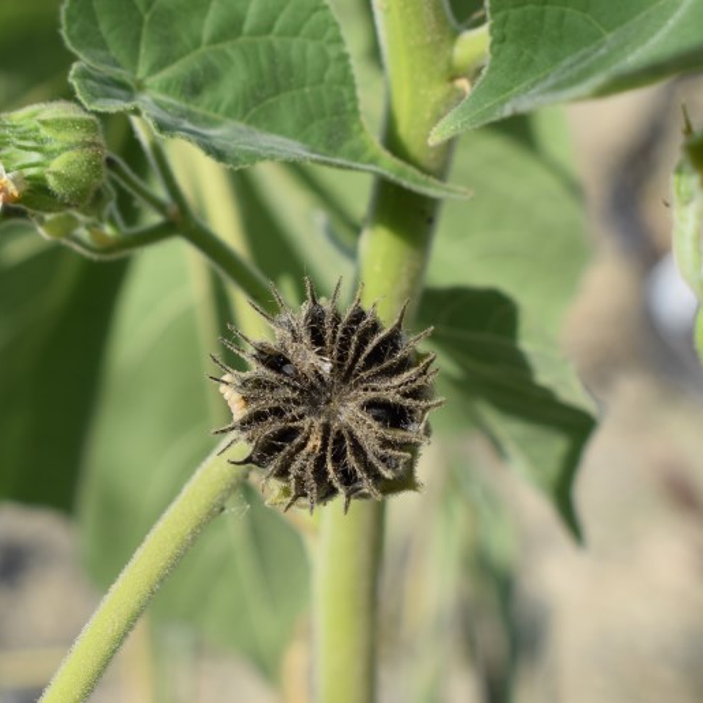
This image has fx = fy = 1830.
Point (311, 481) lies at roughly 17.0 centimetres from the camera.
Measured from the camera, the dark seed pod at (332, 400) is 17.2 centimetres away.
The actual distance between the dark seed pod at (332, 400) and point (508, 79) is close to 3.4 centimetres.
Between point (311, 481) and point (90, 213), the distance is 3.9 centimetres.
